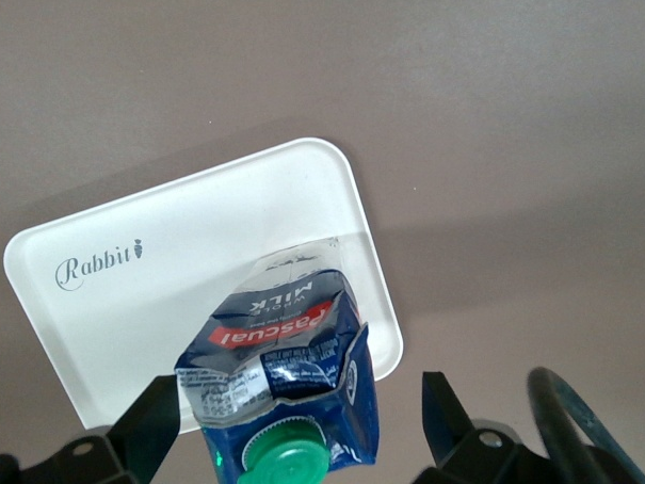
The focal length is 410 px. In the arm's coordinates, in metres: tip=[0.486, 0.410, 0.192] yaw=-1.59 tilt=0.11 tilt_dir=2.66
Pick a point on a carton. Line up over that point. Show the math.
Carton: pixel (277, 368)
Going straight down, the gripper lands at: (300, 380)
Error right in the image ~ -0.006 m
Error up in the image ~ 0.013 m
Image right, in the arm's axes = (cos(yaw), sin(yaw)) = (cos(-1.59), sin(-1.59)) = (-0.019, -1.000)
Image up, in the arm's axes = (-sin(yaw), cos(yaw)) = (1.000, -0.019)
Move = error right * image right + error up * image up = -0.006 * (-0.019, -1.000) + 0.013 * (1.000, -0.019) = (0.013, 0.006) m
Target = tip + move = (0.486, 0.410) + (0.013, 0.006) = (0.499, 0.416) m
Length of the move = sqrt(0.013**2 + 0.006**2) = 0.014 m
Lined up before the move (within 0.02 m)? 0.014 < 0.02, so yes
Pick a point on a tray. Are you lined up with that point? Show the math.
Tray: pixel (144, 281)
Going straight down, the gripper lands at: (300, 380)
Error right in the image ~ -0.154 m
Error up in the image ~ -0.023 m (measured parallel to the ground, though from here the point appears above the landing spot)
Image right, in the arm's axes = (cos(yaw), sin(yaw)) = (cos(-1.59), sin(-1.59)) = (-0.019, -1.000)
Image up, in the arm's axes = (-sin(yaw), cos(yaw)) = (1.000, -0.019)
Move = error right * image right + error up * image up = -0.154 * (-0.019, -1.000) + (-0.023) * (1.000, -0.019) = (-0.020, 0.154) m
Target = tip + move = (0.486, 0.410) + (-0.020, 0.154) = (0.466, 0.564) m
Length of the move = sqrt((-0.020)**2 + 0.154**2) = 0.155 m
Lined up (within 0.02 m)? 0.155 >= 0.02, so no
